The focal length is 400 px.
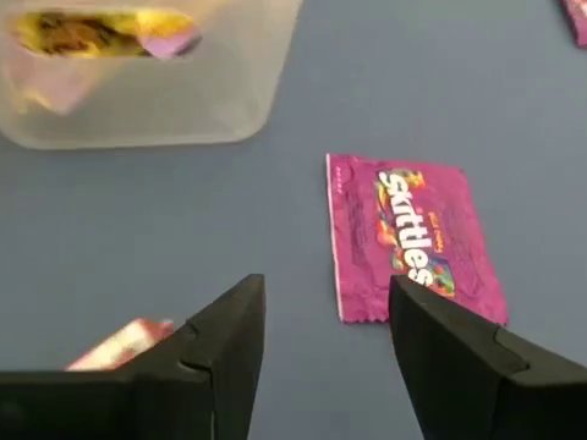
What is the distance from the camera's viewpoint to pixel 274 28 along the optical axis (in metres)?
0.143

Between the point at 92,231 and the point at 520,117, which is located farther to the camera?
the point at 520,117

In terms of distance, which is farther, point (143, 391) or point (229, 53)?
point (229, 53)

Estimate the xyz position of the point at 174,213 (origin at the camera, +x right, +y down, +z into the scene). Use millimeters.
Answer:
(-51, -3, 169)

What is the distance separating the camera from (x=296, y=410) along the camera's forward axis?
0.443ft

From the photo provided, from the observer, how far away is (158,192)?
0.174 metres

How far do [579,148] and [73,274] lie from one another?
268 mm

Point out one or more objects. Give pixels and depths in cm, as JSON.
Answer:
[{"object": "magenta packet", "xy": [415, 238], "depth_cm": 17.6}, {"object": "stick", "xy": [120, 346], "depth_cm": 12.9}]

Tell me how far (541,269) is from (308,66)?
0.532 ft

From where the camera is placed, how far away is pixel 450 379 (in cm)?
7.3

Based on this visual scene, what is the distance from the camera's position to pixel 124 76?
15.1 cm

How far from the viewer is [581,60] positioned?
0.276 metres

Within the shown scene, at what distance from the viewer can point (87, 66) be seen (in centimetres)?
14.5

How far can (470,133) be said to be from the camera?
0.221 meters

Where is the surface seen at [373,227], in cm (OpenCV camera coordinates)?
(3.6, 0.4, 17.7)

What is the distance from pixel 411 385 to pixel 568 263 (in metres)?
0.139

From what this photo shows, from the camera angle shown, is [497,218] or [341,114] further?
[341,114]

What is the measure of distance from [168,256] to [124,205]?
0.031 metres
